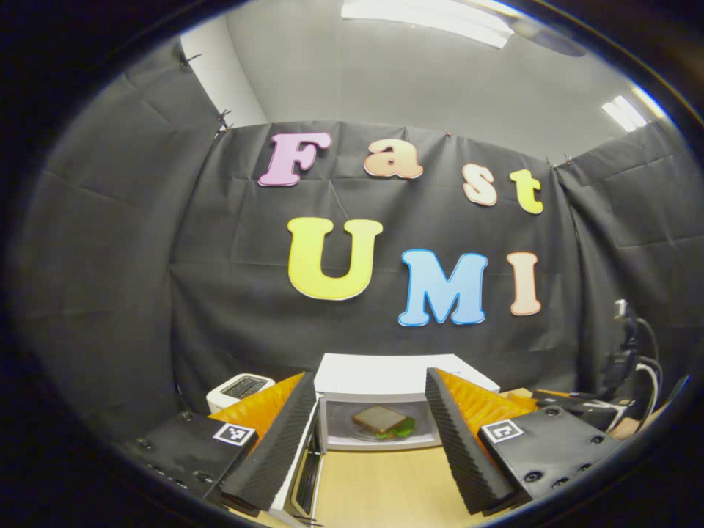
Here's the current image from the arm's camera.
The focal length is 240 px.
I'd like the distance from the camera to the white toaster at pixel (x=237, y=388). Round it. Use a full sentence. From the lens, the white toaster at pixel (x=237, y=388) is about 0.51m away.
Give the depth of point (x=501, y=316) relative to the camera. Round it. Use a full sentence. By my estimate, point (x=501, y=316) is 0.81m from the camera.
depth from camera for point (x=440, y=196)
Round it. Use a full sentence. The range from the camera to point (x=440, y=196) is 0.94m.
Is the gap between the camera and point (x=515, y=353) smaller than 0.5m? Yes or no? No
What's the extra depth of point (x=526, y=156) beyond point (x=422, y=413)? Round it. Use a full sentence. The range offset of point (x=526, y=156) beyond point (x=422, y=413) is 0.44m.
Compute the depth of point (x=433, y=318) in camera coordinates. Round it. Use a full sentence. From the lens, point (x=433, y=318) is about 0.83m away.
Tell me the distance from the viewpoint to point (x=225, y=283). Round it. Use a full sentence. The camera's distance to point (x=225, y=283) comes out to 0.79m.
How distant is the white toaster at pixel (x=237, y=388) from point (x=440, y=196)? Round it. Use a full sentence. The estimated distance from the white toaster at pixel (x=237, y=388) to point (x=440, y=196) is 1.09m.
